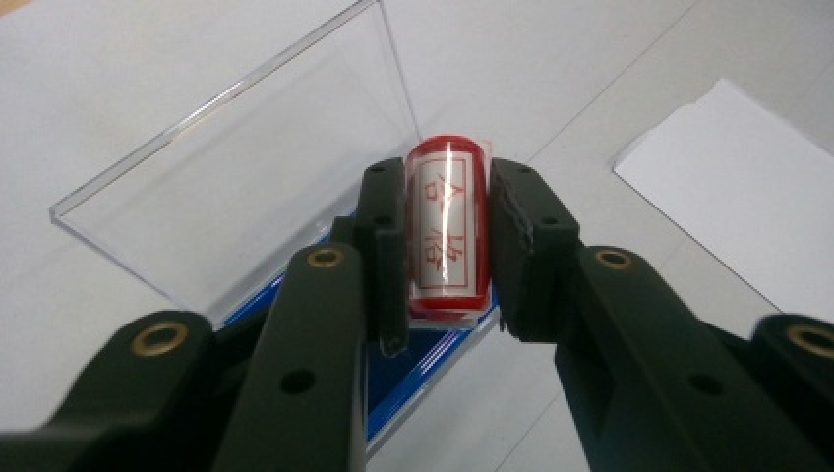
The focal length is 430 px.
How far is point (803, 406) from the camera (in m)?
0.057
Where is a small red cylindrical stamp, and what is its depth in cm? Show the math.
Location: (447, 229)
Edges: (444, 136), (450, 319)
Size in the image = sqrt((450 - 444)**2 + (319 - 136)**2) = 183 px
True size ~ 4.6 cm
Depth = focal length * true size / size in the image = 430 * 4.6 / 183 = 10.8 cm
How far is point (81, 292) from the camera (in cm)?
21.0
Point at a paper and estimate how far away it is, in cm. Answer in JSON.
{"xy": [724, 168], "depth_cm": 25.1}
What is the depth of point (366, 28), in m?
0.278
